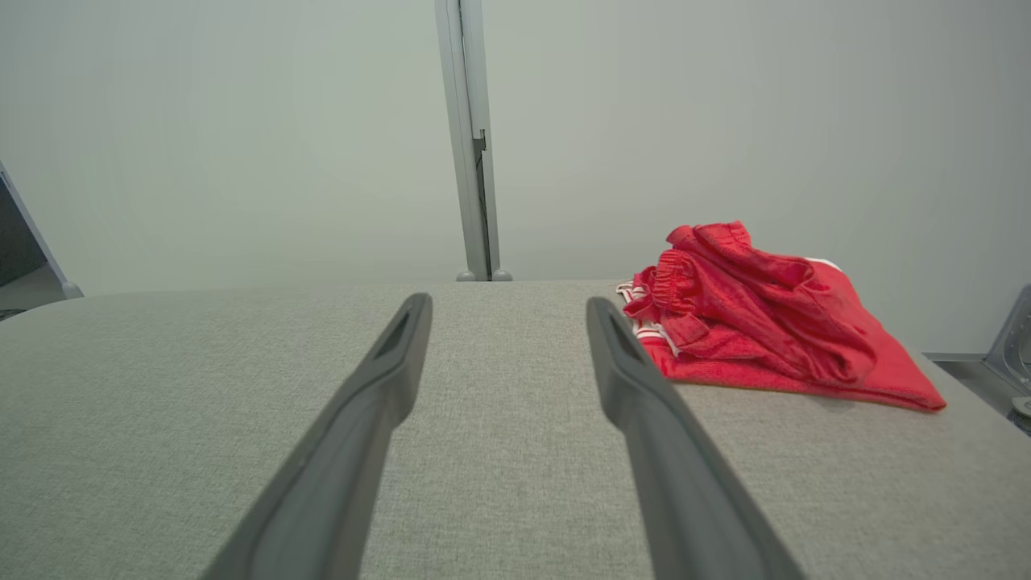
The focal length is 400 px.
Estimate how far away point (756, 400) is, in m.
0.267
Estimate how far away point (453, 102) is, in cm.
64.0
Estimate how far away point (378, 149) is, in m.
0.684
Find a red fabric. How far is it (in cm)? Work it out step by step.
Position in the image: (768, 323)
Edge pixels: (780, 390), (797, 257)
Span in the image = √((797 − 780)² + (390 − 257)²) = 134 px
Real span ≈ 9.3 cm
Distance = focal length × real span ÷ span in the image = 400 × 9.3 ÷ 134 = 27.8 cm
